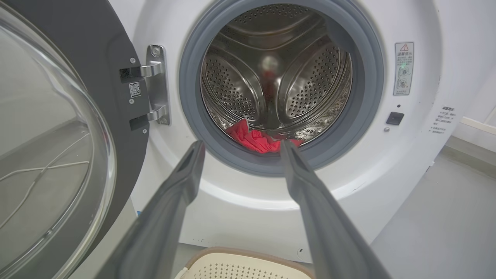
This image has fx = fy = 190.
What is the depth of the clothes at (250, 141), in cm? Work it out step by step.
Physical span ≈ 5.1 cm
Opposite edges: (247, 148), (258, 130)
Apparent span = √((258 − 247)² + (148 − 130)²) = 21 px
Distance = focal length × physical span ÷ apparent span = 190 × 5.1 ÷ 21 = 46.1 cm
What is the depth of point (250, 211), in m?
0.448
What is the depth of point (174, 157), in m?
0.411
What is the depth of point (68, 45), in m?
0.192
